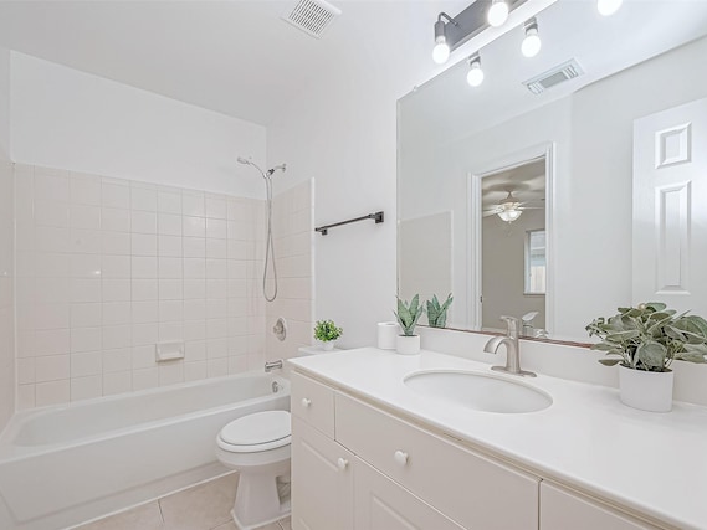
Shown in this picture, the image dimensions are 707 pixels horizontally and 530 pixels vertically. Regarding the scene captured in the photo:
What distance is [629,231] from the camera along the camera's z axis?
938 mm

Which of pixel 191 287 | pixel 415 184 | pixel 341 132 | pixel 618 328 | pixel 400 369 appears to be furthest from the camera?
pixel 191 287

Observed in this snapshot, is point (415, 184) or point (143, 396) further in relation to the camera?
point (143, 396)

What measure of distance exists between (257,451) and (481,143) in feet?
5.35

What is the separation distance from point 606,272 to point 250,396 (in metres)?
2.37

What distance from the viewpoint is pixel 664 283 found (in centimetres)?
88

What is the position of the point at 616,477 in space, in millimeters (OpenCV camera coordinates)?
(405, 328, 519)

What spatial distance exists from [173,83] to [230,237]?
111cm

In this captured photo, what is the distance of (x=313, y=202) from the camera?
219 cm

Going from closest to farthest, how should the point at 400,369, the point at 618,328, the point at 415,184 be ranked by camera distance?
the point at 618,328 < the point at 400,369 < the point at 415,184

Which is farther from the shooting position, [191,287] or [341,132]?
[191,287]

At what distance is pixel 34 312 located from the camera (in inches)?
73.1

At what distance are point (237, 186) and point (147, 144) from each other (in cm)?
67

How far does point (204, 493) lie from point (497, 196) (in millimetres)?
2096

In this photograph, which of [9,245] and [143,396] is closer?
[9,245]

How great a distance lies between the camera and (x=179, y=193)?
2368mm

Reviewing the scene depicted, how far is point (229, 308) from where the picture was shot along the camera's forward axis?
2574 mm

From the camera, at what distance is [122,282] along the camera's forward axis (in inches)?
84.2

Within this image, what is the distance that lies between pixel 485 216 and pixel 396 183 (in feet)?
1.57

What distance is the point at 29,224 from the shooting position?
186 cm

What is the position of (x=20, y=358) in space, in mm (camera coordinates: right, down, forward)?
(-1902, 531, 1815)

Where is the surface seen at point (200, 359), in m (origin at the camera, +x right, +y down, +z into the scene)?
(-1.14, 0.70, 2.41)

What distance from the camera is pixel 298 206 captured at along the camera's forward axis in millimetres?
2344
